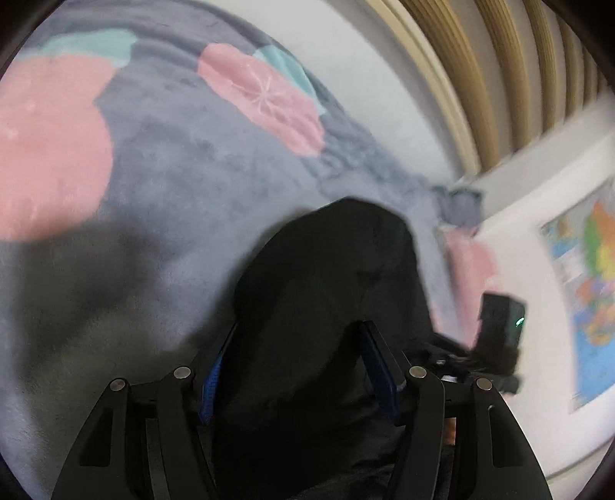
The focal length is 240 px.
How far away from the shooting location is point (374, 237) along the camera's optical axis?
0.157 meters

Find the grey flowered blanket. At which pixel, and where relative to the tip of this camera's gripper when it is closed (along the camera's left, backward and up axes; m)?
(185, 165), offset (0.081, -0.008, 0.101)

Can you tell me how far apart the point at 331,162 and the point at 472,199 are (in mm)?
712

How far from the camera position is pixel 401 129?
539 mm

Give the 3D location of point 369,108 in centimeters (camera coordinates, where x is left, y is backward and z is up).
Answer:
(-16.1, -47.7, 37.5)

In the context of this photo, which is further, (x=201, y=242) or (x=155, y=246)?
(x=201, y=242)

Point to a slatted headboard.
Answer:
[500,77]

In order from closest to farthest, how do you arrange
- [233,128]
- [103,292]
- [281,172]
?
[103,292] → [233,128] → [281,172]

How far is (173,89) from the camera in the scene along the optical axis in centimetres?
14.6

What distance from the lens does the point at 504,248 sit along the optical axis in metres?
0.773

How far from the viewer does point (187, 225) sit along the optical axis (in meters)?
0.130

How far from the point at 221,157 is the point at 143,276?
113mm

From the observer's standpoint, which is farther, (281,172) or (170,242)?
(281,172)

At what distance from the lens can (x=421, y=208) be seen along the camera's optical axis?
1.996 ft

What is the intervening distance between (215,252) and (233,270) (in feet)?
0.053

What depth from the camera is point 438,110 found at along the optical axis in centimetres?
47.3

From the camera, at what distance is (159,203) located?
0.391 feet

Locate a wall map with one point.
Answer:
[592,289]

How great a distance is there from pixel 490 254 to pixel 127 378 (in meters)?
1.012

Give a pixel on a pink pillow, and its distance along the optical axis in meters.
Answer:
[469,265], 0.615 meters

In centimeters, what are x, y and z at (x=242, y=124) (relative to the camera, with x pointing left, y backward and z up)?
(6.0, -20.1, 13.6)
